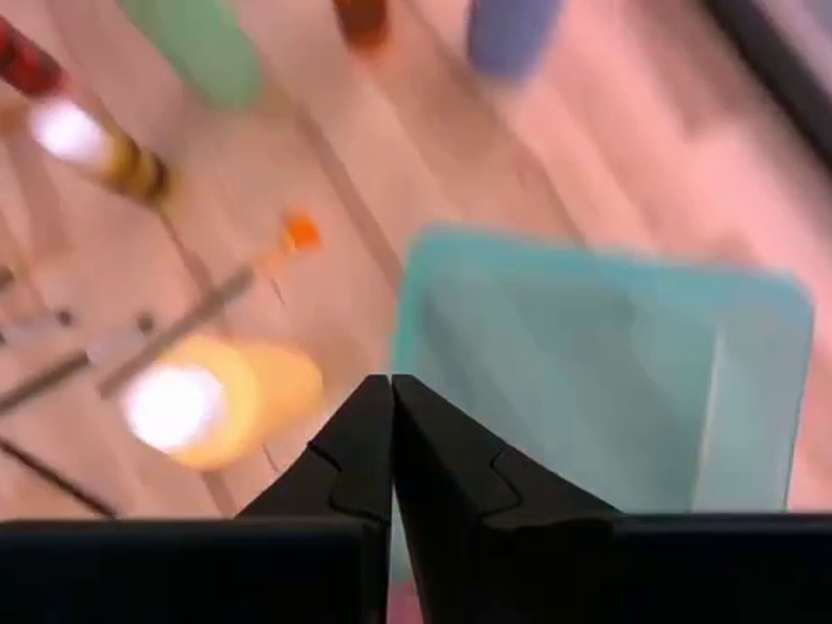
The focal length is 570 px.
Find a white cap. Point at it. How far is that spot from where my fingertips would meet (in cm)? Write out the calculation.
Where the fingertips would meet: pixel (402, 407), depth ≈ 10.9 cm
White cap: pixel (174, 401), depth ≈ 19.1 cm
Ahead = object depth − fingertip depth = 19.1 − 10.9 = 8.2 cm
Right of the fingertips ≈ -6.9 cm
Down from the fingertips ≈ 1.2 cm
Total distance = √(ahead² + right² + down²) = √(8.2² + (-6.9)² + 1.2²) = 10.8 cm
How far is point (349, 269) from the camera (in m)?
0.353
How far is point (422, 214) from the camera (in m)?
0.349
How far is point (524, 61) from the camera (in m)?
0.329
